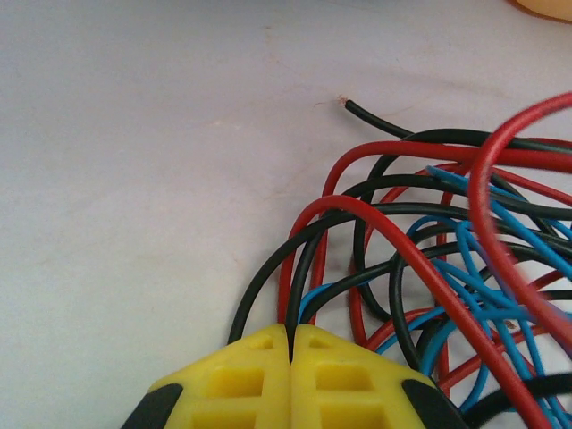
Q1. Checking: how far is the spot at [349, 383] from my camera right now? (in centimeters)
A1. Approximately 7.2 centimetres

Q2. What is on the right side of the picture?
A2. A tangle of wires

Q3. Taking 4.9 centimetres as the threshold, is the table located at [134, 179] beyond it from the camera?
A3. Yes

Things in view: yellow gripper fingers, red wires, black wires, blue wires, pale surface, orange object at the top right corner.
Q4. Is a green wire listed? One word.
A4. No

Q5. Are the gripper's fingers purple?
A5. No, the gripper's fingers are yellow with black parts.

